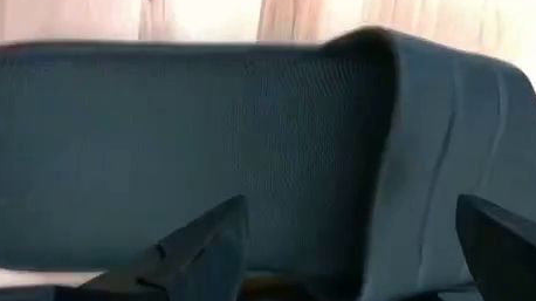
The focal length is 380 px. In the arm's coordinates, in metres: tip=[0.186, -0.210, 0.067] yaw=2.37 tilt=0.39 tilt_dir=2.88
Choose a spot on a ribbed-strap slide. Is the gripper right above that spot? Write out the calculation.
Ribbed-strap slide: at (294, 163)
Going straight down, the gripper lands at: (298, 166)
Gap right in the picture ≈ -0.001 m
Gap up in the picture ≈ 0.001 m
Picture right, in the arm's axes = (cos(yaw), sin(yaw)) = (cos(2.37), sin(2.37)) = (-0.717, 0.697)
Picture up, in the arm's axes = (-sin(yaw), cos(yaw)) = (-0.697, -0.717)
Move = gap right · picture right + gap up · picture up = -0.001 · (-0.717, 0.697) + 0.001 · (-0.697, -0.717) = (0.000, -0.001) m
New position = tip + move = (0.186, -0.210) + (0.000, -0.001) = (0.186, -0.211) m
Distance to move = √(0.000² + (-0.001)²) = 0.001 m
Lined up (within 0.02 m)? 0.001 < 0.02, so yes
